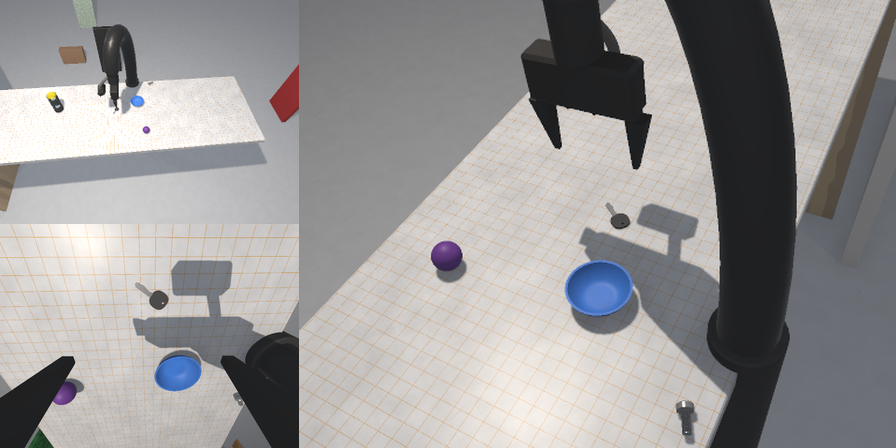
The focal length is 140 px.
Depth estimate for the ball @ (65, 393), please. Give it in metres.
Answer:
0.232 m.
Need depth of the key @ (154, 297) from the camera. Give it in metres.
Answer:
0.189 m.
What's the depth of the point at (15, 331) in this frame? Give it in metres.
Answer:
0.206 m.
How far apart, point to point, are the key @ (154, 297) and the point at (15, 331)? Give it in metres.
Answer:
0.217 m.
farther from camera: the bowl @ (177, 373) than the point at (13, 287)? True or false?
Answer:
True.
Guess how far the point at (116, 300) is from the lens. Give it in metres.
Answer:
0.192 m.
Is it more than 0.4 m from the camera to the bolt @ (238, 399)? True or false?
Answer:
False.
